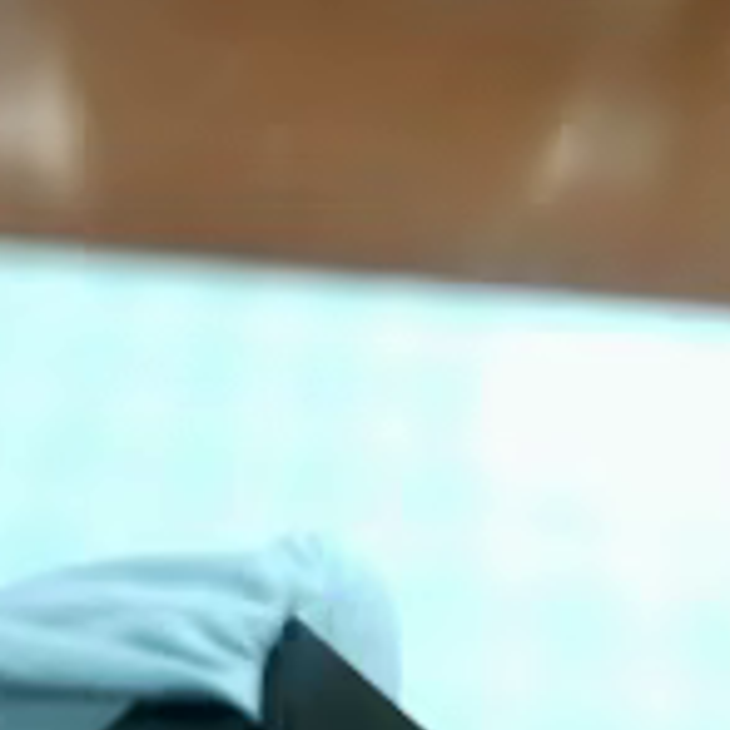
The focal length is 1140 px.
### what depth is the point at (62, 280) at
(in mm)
About 796 millimetres.

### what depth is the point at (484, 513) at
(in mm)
About 711 millimetres.

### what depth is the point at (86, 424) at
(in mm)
About 729 millimetres.

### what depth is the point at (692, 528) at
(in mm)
About 715 millimetres.

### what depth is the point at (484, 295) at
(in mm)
About 811 millimetres.

